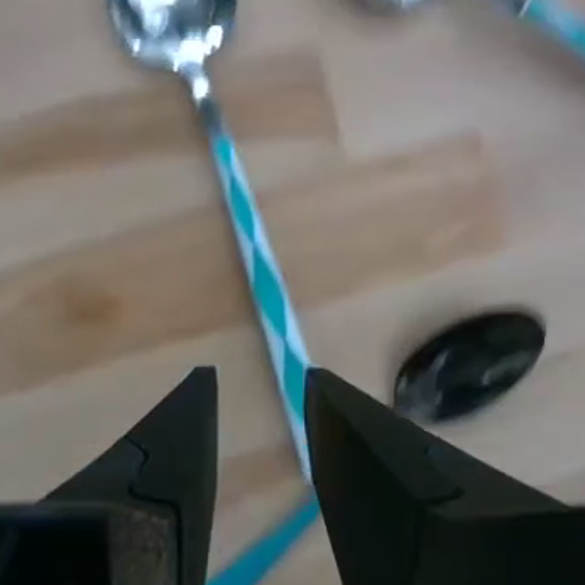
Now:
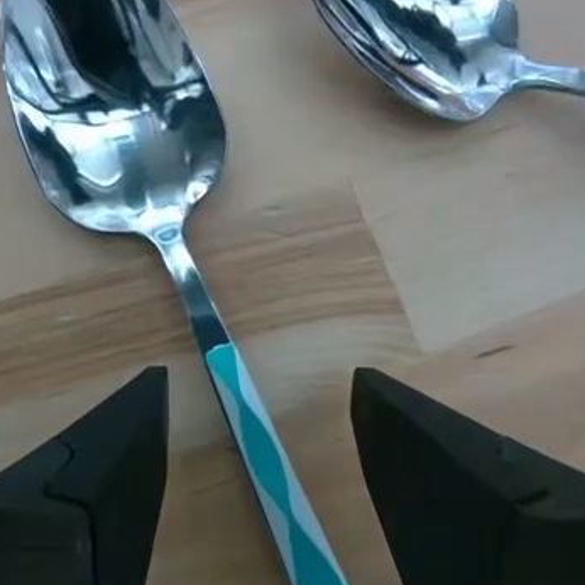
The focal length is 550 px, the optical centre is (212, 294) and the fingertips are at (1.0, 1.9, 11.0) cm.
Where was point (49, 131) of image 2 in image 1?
out of view
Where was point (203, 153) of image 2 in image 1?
[219, 11]
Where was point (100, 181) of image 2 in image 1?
[155, 29]
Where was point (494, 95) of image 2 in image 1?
out of view
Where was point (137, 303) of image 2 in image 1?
[169, 114]
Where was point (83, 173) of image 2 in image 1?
[145, 22]
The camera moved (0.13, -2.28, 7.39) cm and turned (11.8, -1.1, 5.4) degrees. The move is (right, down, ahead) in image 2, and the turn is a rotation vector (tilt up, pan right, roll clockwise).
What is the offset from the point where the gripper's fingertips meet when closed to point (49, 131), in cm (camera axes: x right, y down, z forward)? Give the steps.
Same point in image 1: out of view, so can't triangulate
Estimated depth ≈ 11.5 cm
Right of the camera = (x − centre x) × depth / focal length = (49 − 212) × 11.5 / 550 = -3.4 cm
Down from the camera = (y − centre y) × depth / focal length = (131 − 294) × 11.5 / 550 = -3.4 cm
Offset = (right, down, depth) − fingertips = (-3.4, -3.4, 11.5) − (1.0, 1.9, 11.0) = (-4.4, -5.3, 0.5) cm
If I closed now, would that point be between the fingertips? no
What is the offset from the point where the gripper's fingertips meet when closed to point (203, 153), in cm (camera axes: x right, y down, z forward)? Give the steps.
Same point in image 1: (219, 11)
Lens distortion: small, but the parallax is too slight for a reliable depth
Estimated depth ≈ 11.7 cm
Right of the camera = (x − centre x) × depth / focal length = (203 − 212) × 11.7 / 550 = -0.2 cm
Down from the camera = (y − centre y) × depth / focal length = (153 − 294) × 11.7 / 550 = -3.0 cm
Offset = (right, down, depth) − fingertips = (-0.2, -3.0, 11.7) − (1.0, 1.9, 11.0) = (-1.2, -4.9, 0.7) cm
If I closed now, would that point be between the fingertips? no
